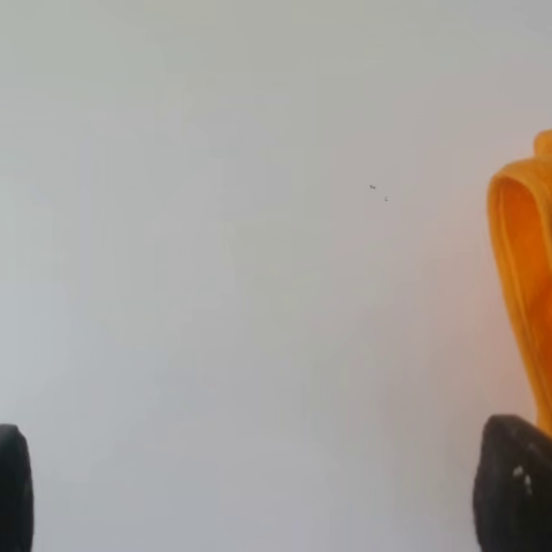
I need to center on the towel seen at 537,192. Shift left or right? Right.
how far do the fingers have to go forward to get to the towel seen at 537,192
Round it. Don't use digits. Sixteen centimetres.
